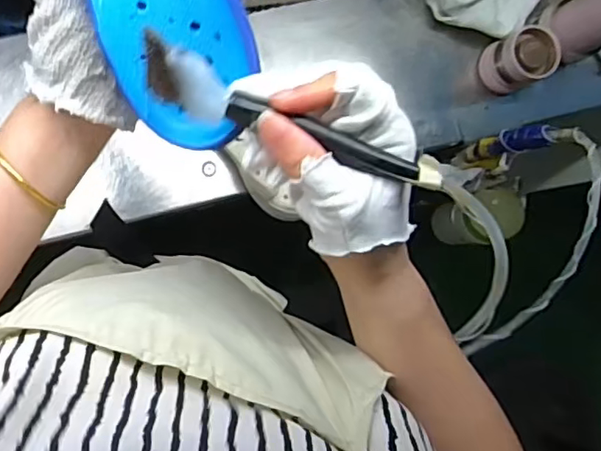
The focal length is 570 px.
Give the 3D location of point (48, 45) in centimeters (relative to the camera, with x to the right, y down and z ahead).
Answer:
(-13.2, -9.5, 28.8)

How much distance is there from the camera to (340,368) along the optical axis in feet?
1.08

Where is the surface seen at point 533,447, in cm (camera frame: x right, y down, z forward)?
(66.2, 64.2, 174.5)

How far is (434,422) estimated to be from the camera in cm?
33.1

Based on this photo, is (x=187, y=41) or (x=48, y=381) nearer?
(x=48, y=381)

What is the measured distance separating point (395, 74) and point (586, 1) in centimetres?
22.3

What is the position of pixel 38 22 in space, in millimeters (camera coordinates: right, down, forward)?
(-135, -105, 283)

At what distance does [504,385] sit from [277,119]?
163.2cm

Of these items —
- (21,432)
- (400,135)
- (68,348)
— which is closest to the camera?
(21,432)

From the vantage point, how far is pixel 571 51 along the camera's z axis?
757 millimetres

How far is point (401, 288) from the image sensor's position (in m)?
0.33

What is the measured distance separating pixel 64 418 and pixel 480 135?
0.68 m

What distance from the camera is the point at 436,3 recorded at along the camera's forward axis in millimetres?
762

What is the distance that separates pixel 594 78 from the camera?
86.2 cm

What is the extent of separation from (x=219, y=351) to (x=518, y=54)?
0.63 metres

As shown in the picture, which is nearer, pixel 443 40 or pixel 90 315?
pixel 90 315

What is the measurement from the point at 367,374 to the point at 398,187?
4.15 inches

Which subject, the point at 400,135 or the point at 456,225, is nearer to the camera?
the point at 400,135

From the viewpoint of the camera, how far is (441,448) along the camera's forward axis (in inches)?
12.92

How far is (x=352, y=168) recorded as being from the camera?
29.5 centimetres

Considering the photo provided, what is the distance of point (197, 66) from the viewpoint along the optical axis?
0.908ft

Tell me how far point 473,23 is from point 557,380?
3.728ft

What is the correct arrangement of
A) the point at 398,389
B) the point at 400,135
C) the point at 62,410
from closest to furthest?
the point at 62,410, the point at 400,135, the point at 398,389
